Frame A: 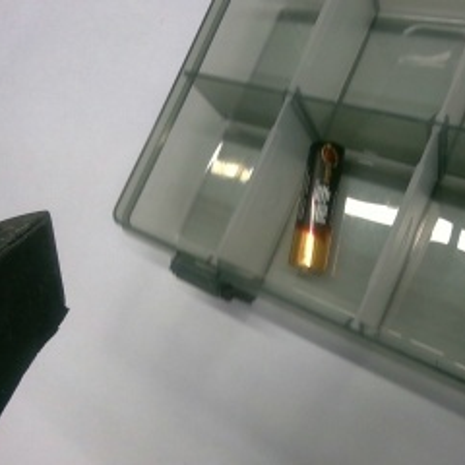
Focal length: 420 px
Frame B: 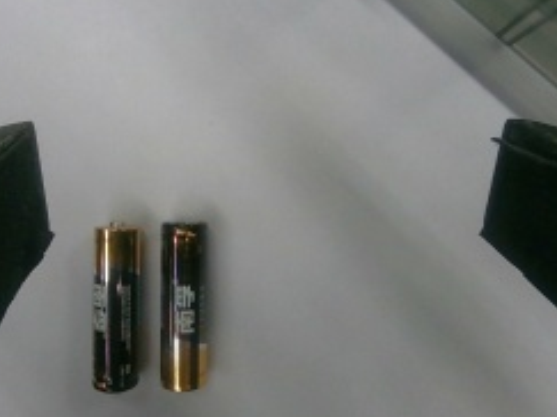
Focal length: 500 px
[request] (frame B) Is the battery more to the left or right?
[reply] left
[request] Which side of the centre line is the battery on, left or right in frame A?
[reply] right
